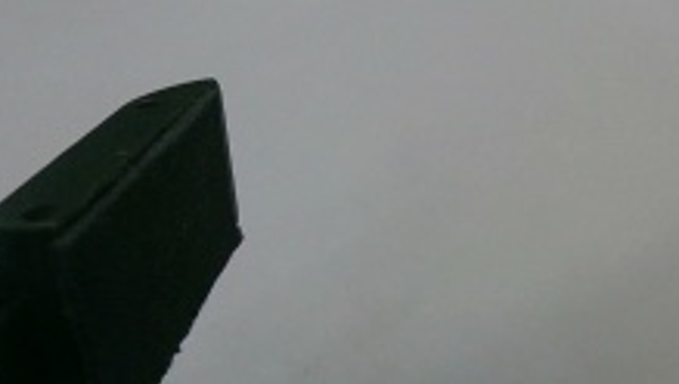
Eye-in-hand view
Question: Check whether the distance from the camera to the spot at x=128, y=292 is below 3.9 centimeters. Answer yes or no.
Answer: No.

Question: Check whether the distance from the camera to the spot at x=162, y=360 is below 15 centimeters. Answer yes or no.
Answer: Yes.

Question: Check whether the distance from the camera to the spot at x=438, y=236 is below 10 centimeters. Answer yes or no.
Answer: No.

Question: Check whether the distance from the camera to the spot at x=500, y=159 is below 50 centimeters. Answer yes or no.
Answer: Yes.

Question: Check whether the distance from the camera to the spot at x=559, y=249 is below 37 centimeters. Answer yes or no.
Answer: Yes.

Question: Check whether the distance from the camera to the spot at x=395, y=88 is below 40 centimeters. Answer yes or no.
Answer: Yes.

